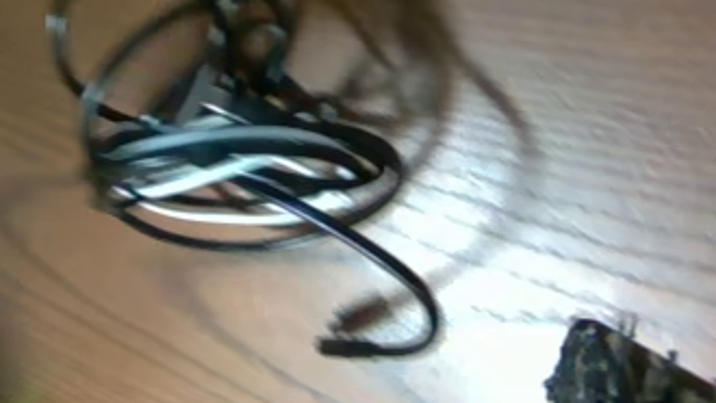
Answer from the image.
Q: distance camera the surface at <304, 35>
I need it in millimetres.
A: 246 mm from the camera.
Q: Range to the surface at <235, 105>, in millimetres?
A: 253 mm from the camera.
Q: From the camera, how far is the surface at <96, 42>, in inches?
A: 11.1 in or so.
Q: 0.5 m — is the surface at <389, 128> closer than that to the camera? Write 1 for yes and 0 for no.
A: 1
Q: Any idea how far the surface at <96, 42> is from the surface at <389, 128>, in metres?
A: That's roughly 0.132 m.
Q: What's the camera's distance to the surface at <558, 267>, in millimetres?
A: Approximately 241 mm.
